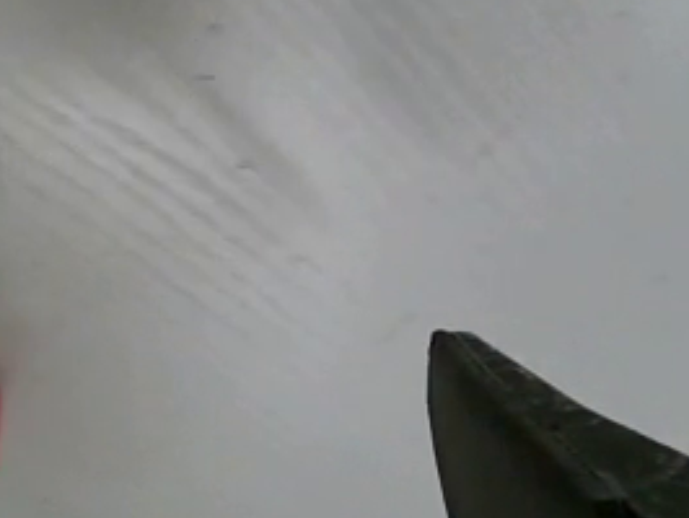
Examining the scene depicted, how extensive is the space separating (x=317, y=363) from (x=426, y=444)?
0.04 m

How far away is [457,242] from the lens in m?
0.19

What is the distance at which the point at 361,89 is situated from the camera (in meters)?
0.17

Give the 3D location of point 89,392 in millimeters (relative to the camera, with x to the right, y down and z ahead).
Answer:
(-50, 26, 195)

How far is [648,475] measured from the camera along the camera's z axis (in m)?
0.09

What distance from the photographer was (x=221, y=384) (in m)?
0.20

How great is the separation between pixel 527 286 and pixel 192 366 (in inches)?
2.60

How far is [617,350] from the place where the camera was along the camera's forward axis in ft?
0.71

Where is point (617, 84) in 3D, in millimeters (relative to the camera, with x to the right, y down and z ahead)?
(46, -30, 178)

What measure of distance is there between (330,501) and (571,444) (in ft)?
0.44

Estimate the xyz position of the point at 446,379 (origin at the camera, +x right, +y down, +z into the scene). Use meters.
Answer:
(0.013, 0.016, 0.139)

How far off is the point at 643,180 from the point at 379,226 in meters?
0.05

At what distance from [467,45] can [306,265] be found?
0.05 meters

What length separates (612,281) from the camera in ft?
0.67

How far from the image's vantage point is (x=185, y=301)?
0.19 m

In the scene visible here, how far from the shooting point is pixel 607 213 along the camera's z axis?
0.19 metres

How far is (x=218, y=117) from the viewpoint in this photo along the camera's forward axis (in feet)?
0.54
